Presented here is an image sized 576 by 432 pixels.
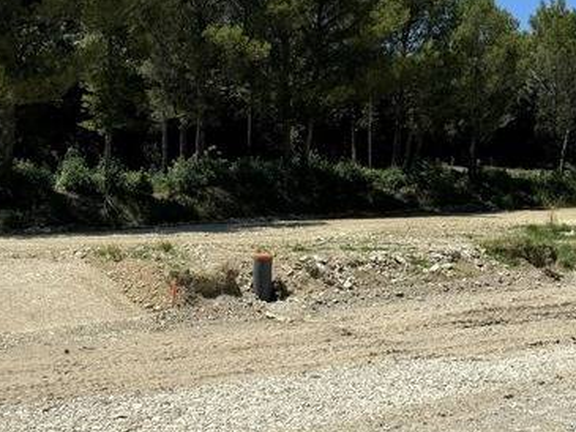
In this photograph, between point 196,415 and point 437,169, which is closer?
point 196,415

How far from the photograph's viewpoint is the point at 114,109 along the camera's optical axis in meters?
26.3

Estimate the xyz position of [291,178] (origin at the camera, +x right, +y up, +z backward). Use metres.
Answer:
(0.10, 1.21, -28.16)

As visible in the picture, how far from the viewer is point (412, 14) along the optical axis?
33.4 meters

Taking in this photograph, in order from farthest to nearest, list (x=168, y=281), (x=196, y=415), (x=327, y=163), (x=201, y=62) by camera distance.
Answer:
(x=327, y=163) → (x=201, y=62) → (x=168, y=281) → (x=196, y=415)

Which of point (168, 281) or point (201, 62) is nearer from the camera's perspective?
point (168, 281)

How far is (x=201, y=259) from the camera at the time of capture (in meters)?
14.7

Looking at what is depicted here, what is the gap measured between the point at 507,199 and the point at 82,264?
23589 millimetres

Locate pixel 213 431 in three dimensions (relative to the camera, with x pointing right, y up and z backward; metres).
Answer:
(-0.62, -1.77, -7.37)

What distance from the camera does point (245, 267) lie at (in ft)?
46.4

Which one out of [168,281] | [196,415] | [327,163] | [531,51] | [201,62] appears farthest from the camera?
[531,51]

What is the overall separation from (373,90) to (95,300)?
728 inches

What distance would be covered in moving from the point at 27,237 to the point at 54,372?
955 cm

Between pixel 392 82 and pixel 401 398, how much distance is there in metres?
22.5

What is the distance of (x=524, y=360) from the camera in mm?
10062

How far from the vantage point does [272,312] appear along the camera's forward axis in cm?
1270

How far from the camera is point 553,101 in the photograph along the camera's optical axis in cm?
4201

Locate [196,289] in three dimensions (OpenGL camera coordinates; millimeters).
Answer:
(-1357, -1076, -13022)

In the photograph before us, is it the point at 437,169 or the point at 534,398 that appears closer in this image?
the point at 534,398

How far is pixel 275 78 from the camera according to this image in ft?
92.7

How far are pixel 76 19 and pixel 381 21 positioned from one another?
10842 millimetres

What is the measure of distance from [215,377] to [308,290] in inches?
191

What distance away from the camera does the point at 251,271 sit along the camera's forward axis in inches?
550
